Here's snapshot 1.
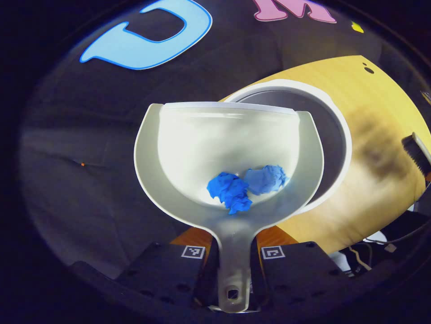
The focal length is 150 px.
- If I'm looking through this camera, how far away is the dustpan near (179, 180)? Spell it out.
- Fourteen centimetres.
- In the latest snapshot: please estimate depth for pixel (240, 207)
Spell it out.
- Twelve centimetres.
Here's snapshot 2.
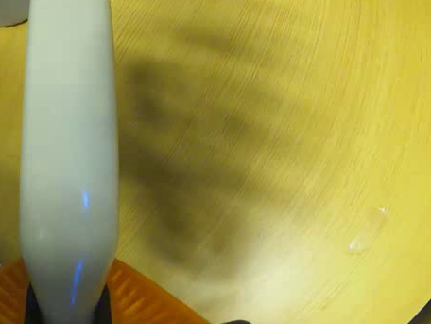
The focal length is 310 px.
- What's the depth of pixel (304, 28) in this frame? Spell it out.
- Twenty-seven centimetres.
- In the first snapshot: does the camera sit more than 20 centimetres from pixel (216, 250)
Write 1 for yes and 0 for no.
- 0
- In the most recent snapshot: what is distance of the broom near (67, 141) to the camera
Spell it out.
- Nine centimetres.
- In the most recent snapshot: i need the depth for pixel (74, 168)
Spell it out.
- Nine centimetres.
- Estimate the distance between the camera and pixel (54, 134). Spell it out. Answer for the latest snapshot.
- Eight centimetres.
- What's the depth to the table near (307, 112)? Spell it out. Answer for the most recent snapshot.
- Twenty-seven centimetres.
